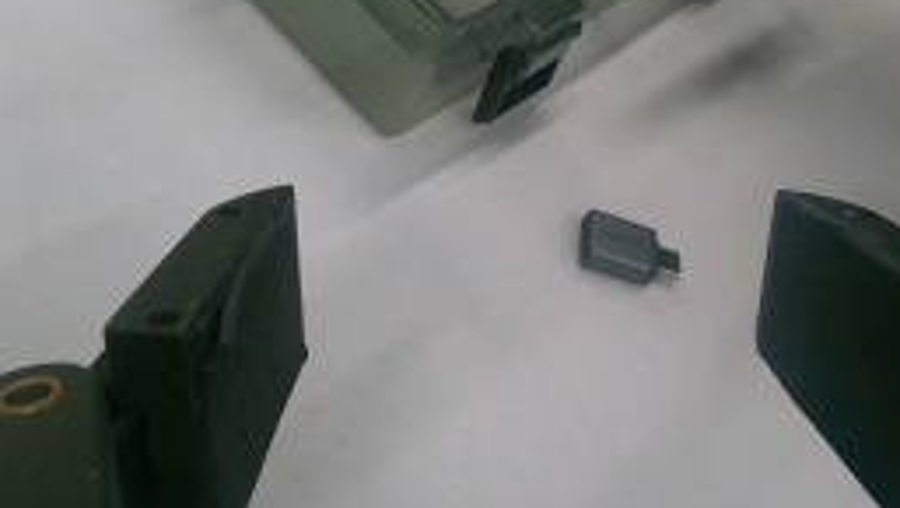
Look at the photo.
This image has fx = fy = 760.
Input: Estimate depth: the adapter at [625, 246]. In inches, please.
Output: about 7.4 inches
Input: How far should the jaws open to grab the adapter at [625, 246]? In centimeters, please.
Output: about 1.5 centimeters
